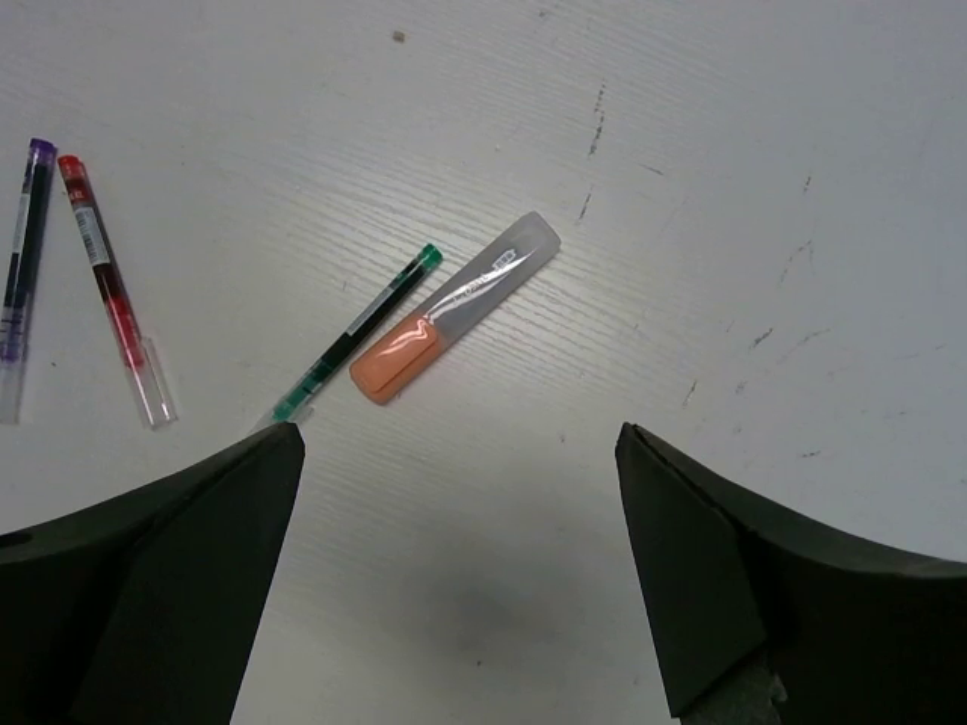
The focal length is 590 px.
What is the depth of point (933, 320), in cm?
28.4
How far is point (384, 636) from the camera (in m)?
0.284
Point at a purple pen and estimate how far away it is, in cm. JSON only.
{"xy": [35, 192], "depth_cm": 29.2}
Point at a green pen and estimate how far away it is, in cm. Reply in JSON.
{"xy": [290, 407], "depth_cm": 28.5}
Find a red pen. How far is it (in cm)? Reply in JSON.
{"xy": [136, 348], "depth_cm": 28.9}
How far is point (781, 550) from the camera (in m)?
0.074
